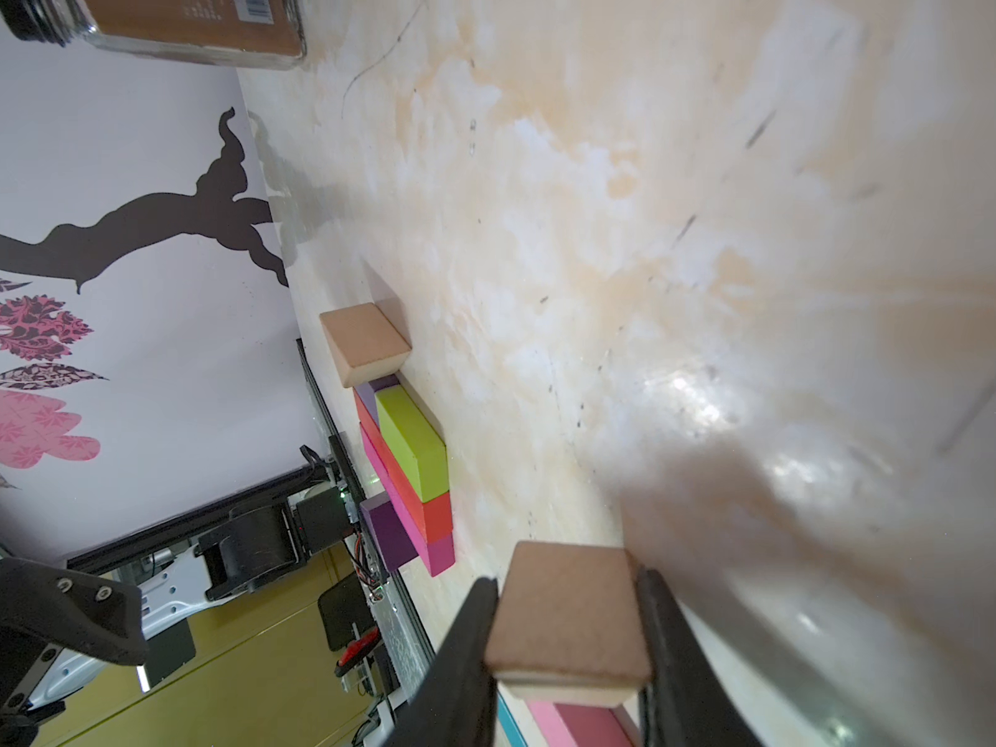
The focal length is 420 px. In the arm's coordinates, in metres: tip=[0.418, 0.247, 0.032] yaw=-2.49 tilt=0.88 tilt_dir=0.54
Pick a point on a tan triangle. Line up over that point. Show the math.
Tan triangle: pixel (567, 620)
Spot straight below the gripper: (633, 544)
Error right in the picture ≈ 0.011 m (measured parallel to the ground, though from here the point appears left of the landing spot)
Error up in the picture ≈ 0.010 m (measured parallel to the ground, though from here the point appears below the landing spot)
Picture right, in the arm's axes = (cos(yaw), sin(yaw)) = (cos(-2.49), sin(-2.49)) = (-0.795, -0.606)
Picture up, in the arm's axes = (-sin(yaw), cos(yaw)) = (0.606, -0.795)
Move = error right × picture right + error up × picture up = 0.011 × (-0.795, -0.606) + 0.010 × (0.606, -0.795) = (-0.003, -0.015) m
Target = tip + move = (0.418, 0.247) + (-0.003, -0.015) = (0.415, 0.232) m
Distance to move = √((-0.003)² + (-0.015)²) = 0.015 m
Lined up before moving (within 0.02 m)? 0.015 < 0.02, so yes
